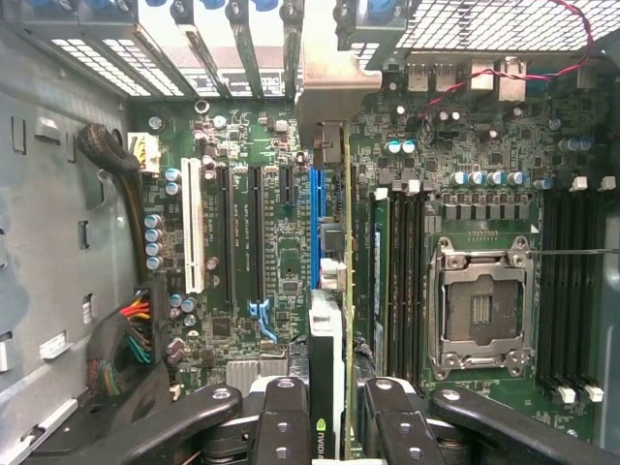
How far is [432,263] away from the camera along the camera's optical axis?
262mm

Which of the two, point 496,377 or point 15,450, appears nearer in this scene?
point 15,450

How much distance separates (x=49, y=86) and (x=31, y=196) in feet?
0.168

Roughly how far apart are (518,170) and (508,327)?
111 millimetres

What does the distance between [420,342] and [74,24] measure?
0.258 meters

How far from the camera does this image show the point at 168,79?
0.676ft

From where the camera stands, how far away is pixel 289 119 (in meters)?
0.252

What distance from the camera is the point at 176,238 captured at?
0.254 meters

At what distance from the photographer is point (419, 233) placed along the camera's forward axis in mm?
260

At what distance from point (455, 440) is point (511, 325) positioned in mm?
207

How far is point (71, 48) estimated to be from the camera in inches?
6.32

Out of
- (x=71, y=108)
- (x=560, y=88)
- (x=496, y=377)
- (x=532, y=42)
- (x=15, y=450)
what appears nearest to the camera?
(x=15, y=450)

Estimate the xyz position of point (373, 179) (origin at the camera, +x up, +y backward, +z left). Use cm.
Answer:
(3.9, -25.8, -4.3)

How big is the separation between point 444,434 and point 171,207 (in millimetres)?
210

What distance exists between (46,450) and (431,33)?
0.842 feet

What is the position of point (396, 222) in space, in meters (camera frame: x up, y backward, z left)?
(0.010, -0.259, -0.059)

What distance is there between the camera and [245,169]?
0.253 m

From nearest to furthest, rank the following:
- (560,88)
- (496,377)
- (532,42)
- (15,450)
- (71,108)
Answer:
(15,450), (71,108), (532,42), (560,88), (496,377)

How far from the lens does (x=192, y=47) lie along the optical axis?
0.165 metres

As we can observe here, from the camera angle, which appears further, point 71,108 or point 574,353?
point 574,353

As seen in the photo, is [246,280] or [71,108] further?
[246,280]

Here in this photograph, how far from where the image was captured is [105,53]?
165mm

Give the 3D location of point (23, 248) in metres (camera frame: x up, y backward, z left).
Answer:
(-0.005, -0.150, 0.113)
